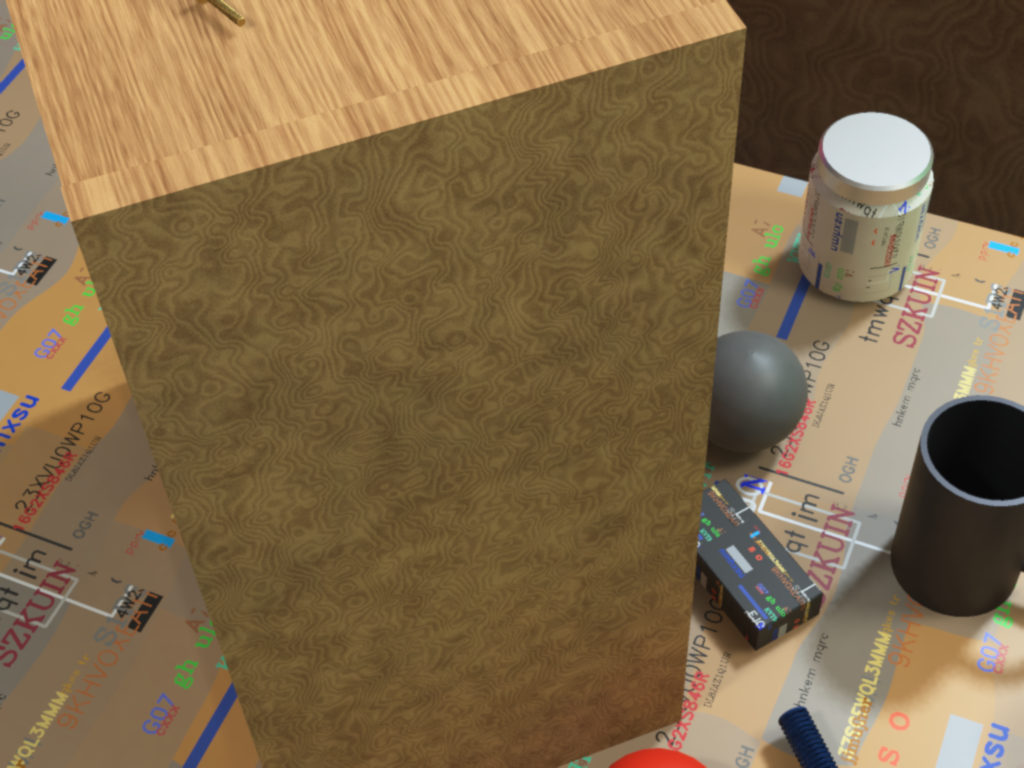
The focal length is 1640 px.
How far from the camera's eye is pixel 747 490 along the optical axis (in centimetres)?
89.9

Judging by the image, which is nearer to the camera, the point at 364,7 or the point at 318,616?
the point at 364,7

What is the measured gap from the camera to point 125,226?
44.5cm

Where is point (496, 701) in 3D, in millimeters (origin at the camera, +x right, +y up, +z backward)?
(-7, -140, -727)

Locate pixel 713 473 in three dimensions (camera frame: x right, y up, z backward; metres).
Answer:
(0.111, -0.049, -0.907)

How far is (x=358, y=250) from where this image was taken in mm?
485

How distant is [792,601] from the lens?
2.719 ft

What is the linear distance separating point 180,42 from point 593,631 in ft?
1.105

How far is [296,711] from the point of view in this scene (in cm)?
66.9

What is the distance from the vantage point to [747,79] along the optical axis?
1.435 metres

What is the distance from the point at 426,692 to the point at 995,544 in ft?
0.952

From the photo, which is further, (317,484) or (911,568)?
(911,568)

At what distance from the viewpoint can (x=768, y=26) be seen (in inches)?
54.43

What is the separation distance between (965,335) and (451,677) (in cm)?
42.3

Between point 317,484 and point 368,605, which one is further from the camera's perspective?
point 368,605

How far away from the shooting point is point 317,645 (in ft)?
2.093

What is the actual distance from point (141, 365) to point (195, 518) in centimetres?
8.1
